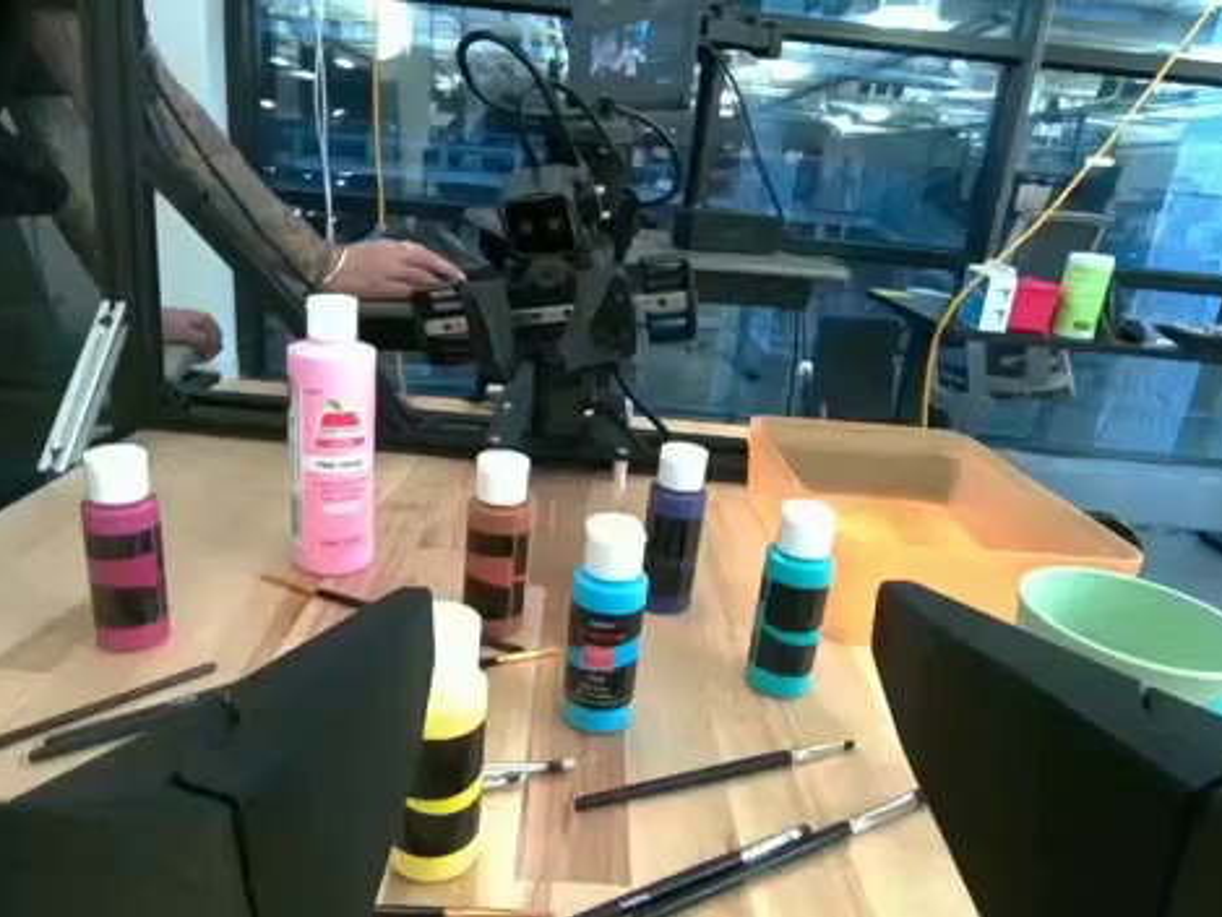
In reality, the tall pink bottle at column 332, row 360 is 4.6 centimeters wide.
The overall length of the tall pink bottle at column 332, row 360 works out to 16.4 centimeters.
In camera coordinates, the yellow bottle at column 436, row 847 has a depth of 29.7 centimeters.
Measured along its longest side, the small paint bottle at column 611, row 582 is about 10.3 centimeters.
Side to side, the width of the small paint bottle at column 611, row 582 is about 3.1 centimeters.
